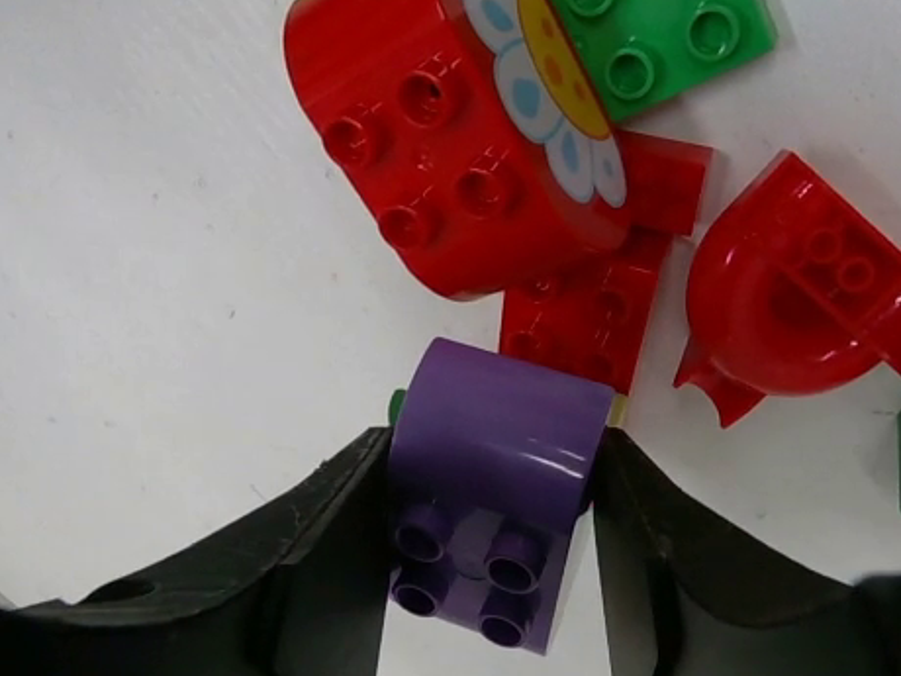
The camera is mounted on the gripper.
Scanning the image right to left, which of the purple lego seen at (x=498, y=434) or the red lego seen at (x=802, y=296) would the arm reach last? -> the purple lego
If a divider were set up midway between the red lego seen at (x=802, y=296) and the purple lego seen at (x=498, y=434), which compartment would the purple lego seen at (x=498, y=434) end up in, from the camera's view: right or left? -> left
